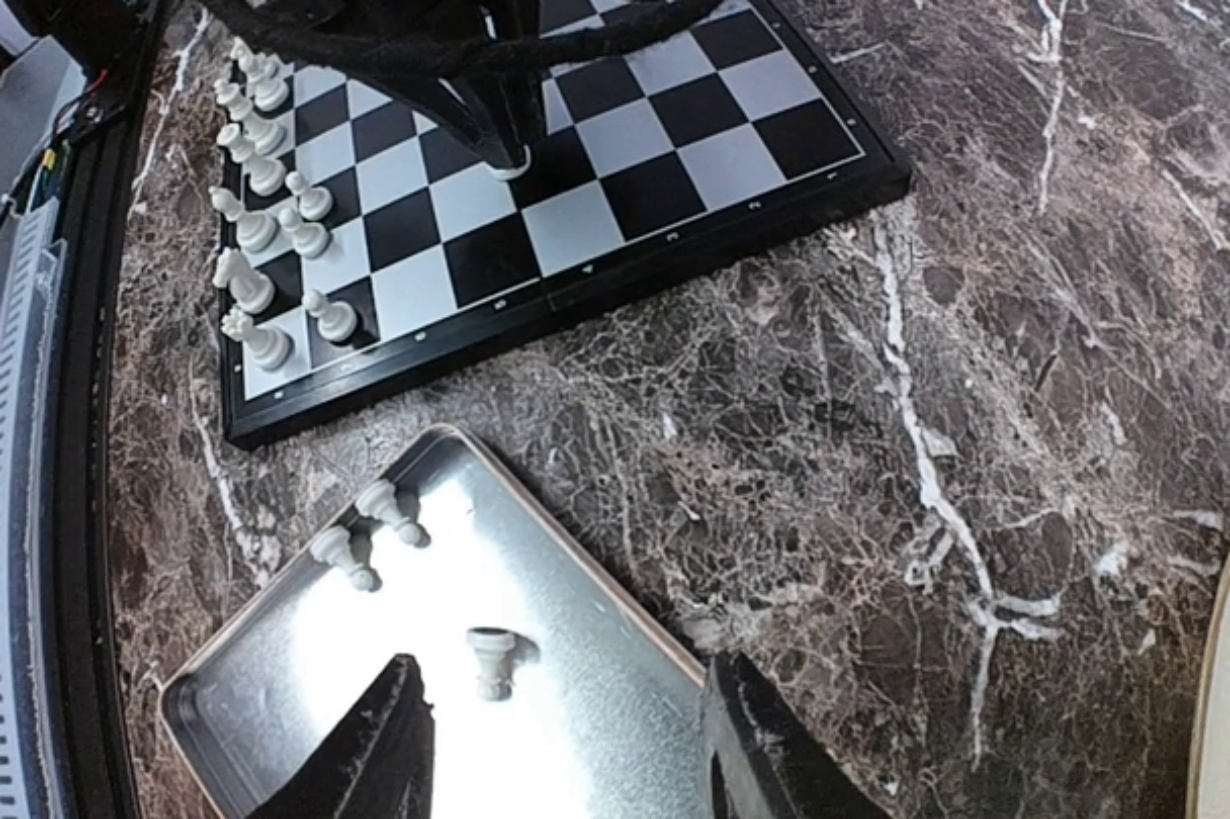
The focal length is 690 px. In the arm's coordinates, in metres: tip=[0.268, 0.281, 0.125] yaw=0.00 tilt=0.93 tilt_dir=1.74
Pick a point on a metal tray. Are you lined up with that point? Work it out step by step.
Metal tray: pixel (593, 739)
Where the gripper would land if lowered straight down: (653, 671)
Gap right in the image ≈ -0.019 m
Gap up in the image ≈ -0.021 m
Image right, in the arm's axes = (cos(yaw), sin(yaw)) = (cos(0.00), sin(0.00)) = (1.000, 0.000)
Image up, in the arm's axes = (-sin(yaw), cos(yaw)) = (0.000, 1.000)
Move = gap right * image right + gap up * image up = -0.019 * (1.000, 0.000) + (-0.021) * (0.000, 1.000) = (-0.019, -0.021) m
New position = tip + move = (0.268, 0.281) + (-0.019, -0.021) = (0.249, 0.260) m
Distance to move = sqrt((-0.019)^2 + (-0.021)^2) = 0.028 m
Lined up (within 0.02 m)? 0.028 >= 0.02, so no
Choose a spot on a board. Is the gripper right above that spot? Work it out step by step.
Board: pixel (692, 152)
Where the gripper would land if lowered straight down: (653, 671)
Gap right in the image ≈ 0.027 m
Gap up in the image ≈ 0.179 m
Image right, in the arm's axes = (cos(yaw), sin(yaw)) = (cos(0.00), sin(0.00)) = (1.000, 0.000)
Image up, in the arm's axes = (-sin(yaw), cos(yaw)) = (0.000, 1.000)
Move = gap right * image right + gap up * image up = 0.027 * (1.000, 0.000) + 0.179 * (0.000, 1.000) = (0.027, 0.179) m
New position = tip + move = (0.268, 0.281) + (0.027, 0.179) = (0.295, 0.460) m
Distance to move = sqrt(0.027^2 + 0.179^2) = 0.181 m
Lined up (within 0.02 m)? 0.181 >= 0.02, so no
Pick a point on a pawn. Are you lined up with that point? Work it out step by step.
Pawn: pixel (310, 237)
Where the gripper would land if lowered straight down: (653, 671)
Gap right in the image ≈ -0.132 m
Gap up in the image ≈ 0.167 m
Image right, in the arm's axes = (cos(yaw), sin(yaw)) = (cos(0.00), sin(0.00)) = (1.000, 0.000)
Image up, in the arm's axes = (-sin(yaw), cos(yaw)) = (0.000, 1.000)
Move = gap right * image right + gap up * image up = -0.132 * (1.000, 0.000) + 0.167 * (0.000, 1.000) = (-0.132, 0.167) m
New position = tip + move = (0.268, 0.281) + (-0.132, 0.167) = (0.136, 0.448) m
Distance to move = sqrt((-0.132)^2 + 0.167^2) = 0.213 m
Lined up (within 0.02 m)? 0.213 >= 0.02, so no
